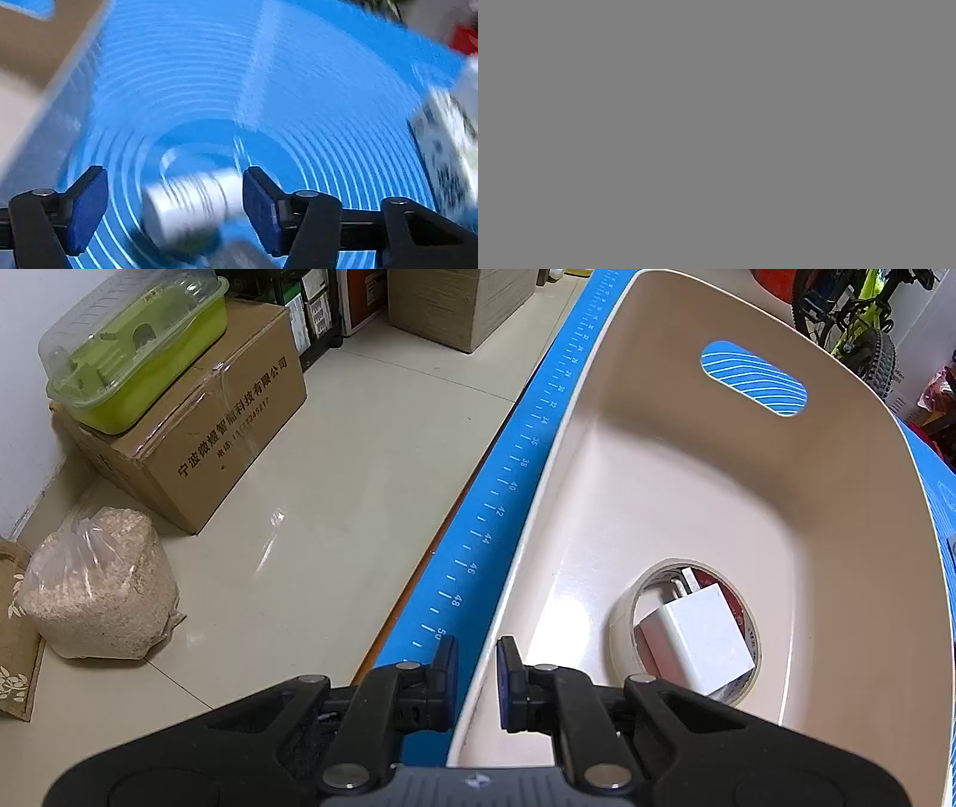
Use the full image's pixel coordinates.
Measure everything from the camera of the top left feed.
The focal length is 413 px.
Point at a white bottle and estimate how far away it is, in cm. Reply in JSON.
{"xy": [192, 206], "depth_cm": 23.6}
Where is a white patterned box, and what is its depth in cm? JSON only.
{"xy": [476, 140], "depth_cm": 31.9}
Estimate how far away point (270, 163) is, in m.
0.335
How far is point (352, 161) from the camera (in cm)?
35.1
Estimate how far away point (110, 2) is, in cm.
24.6
